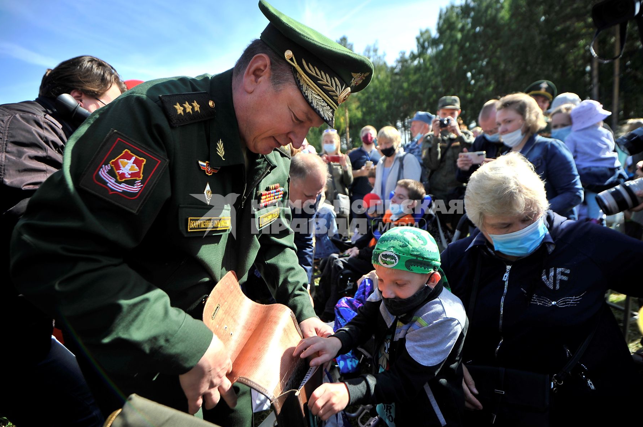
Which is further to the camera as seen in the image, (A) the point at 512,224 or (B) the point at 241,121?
(A) the point at 512,224

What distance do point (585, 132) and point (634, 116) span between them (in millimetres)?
19511

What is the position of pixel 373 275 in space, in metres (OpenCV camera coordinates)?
(0.40, 0.48, 2.85)

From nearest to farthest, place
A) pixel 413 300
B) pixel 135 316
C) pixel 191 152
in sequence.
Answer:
1. pixel 135 316
2. pixel 191 152
3. pixel 413 300

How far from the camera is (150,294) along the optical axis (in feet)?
3.48

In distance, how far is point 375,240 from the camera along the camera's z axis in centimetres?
415

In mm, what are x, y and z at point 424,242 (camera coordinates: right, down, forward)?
(516, 144, 1863)

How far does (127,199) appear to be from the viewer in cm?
106

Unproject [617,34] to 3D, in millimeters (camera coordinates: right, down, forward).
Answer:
(11541, -6983, 14477)

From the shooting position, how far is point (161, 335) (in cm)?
103

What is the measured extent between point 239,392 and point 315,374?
13.5 inches

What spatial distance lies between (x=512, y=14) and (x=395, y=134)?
23691 mm

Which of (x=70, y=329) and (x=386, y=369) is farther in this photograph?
(x=386, y=369)

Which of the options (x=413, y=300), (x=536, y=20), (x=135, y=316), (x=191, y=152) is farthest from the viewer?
(x=536, y=20)

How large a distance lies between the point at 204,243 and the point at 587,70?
83.3 feet

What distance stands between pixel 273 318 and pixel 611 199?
208 centimetres

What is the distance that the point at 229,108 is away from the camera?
143cm

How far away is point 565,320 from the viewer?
6.49ft

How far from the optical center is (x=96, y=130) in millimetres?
1090

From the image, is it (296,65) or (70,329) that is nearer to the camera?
(70,329)

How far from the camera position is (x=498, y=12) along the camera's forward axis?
25240mm

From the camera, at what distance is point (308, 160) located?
161 inches

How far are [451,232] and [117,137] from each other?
453cm
